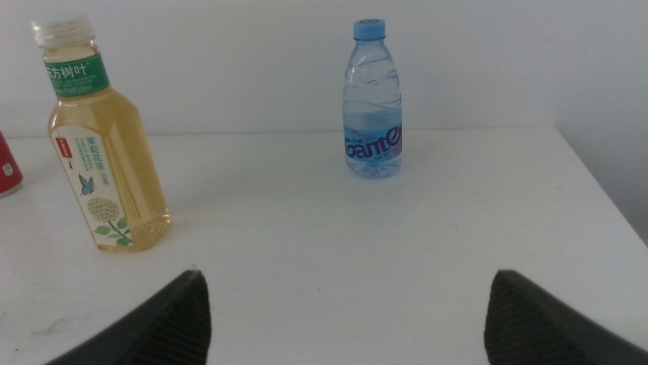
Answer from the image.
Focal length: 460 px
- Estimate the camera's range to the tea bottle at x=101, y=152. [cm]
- 36.9 cm
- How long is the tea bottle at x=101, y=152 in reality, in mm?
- 202 mm
